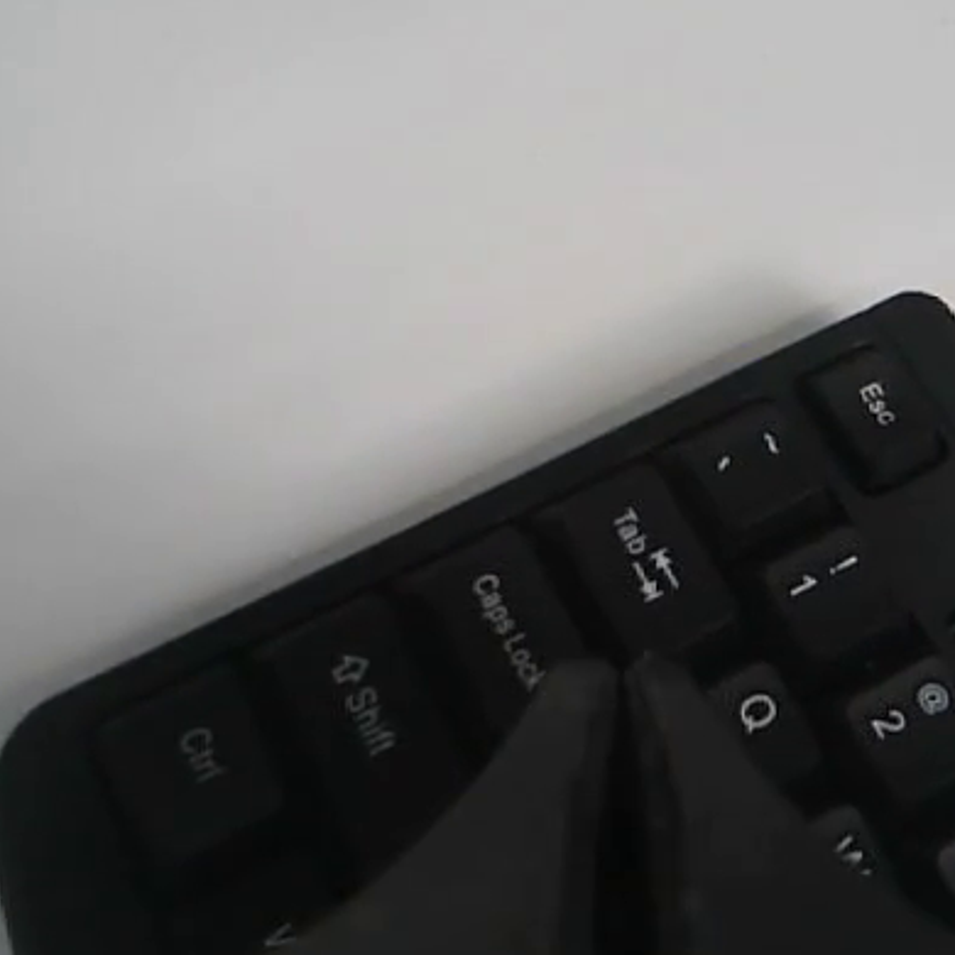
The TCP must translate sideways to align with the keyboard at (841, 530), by 2.9 cm to the right.
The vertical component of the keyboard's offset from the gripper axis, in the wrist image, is 1.3 cm up.
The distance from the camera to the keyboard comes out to 15.2 cm.
